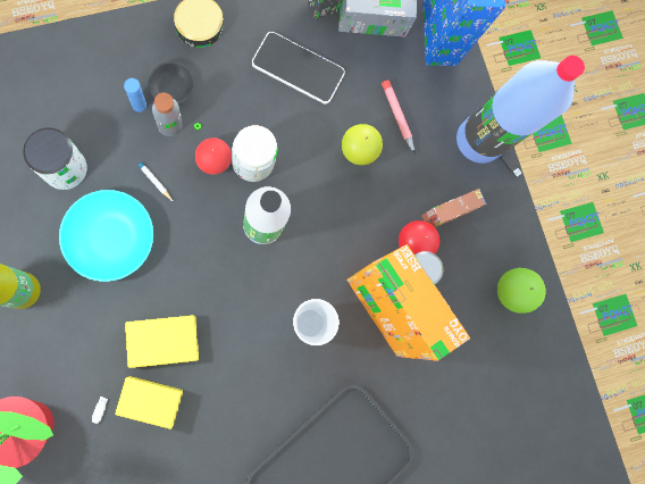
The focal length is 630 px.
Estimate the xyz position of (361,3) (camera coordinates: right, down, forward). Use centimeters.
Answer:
(6.7, -41.0, 108.6)

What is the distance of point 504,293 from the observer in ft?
3.502

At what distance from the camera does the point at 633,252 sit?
6.908ft

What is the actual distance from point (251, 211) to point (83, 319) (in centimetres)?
34.3

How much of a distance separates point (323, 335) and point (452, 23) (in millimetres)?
546

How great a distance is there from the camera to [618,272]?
208.8cm

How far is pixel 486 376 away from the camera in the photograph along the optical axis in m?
1.091

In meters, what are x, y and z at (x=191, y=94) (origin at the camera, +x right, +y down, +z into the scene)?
(-0.227, -0.255, 1.072)

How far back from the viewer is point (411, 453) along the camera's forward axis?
3.413 ft

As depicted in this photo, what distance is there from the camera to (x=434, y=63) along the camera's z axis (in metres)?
1.155

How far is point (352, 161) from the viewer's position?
1082 mm

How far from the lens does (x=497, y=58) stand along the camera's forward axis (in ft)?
7.032

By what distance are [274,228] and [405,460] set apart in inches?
17.48

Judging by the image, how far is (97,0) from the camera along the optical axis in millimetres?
1968

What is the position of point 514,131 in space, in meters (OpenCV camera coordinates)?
(0.294, -0.170, 0.986)
